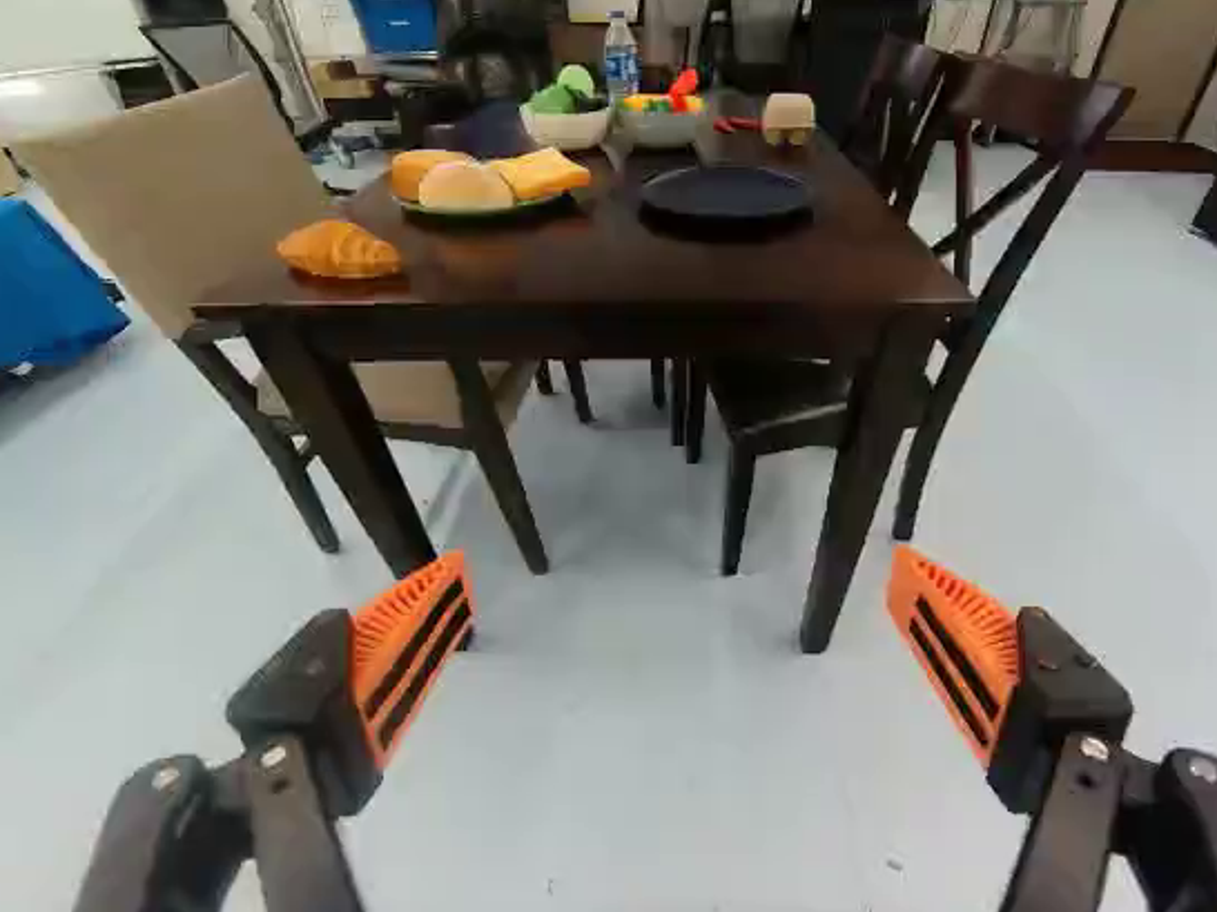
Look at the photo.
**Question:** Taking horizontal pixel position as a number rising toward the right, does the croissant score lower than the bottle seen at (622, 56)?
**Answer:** Yes.

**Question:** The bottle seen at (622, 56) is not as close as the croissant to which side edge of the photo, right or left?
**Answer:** Left.

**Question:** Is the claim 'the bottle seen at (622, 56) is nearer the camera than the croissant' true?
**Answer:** No.

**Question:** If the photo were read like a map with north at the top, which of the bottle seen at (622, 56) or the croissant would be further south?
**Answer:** The croissant.

